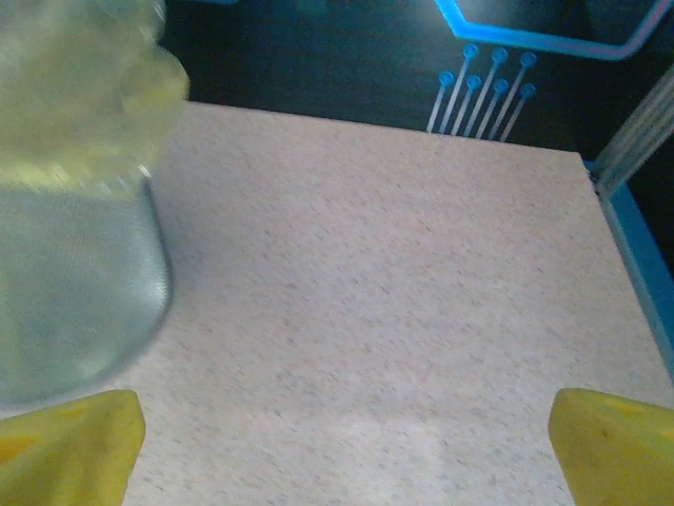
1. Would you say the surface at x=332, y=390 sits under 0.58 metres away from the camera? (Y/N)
Y
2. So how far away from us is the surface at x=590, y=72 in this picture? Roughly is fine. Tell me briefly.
Looks like 0.51 metres.
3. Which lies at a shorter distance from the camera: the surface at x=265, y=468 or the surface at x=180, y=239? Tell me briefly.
That would be the surface at x=265, y=468.
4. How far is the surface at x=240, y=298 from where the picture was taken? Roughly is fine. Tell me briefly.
Maybe 0.42 metres.
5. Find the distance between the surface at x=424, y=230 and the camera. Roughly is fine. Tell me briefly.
It's about 0.49 metres away.
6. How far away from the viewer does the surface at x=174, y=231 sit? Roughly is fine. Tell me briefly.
The camera is 0.45 metres from the surface at x=174, y=231.
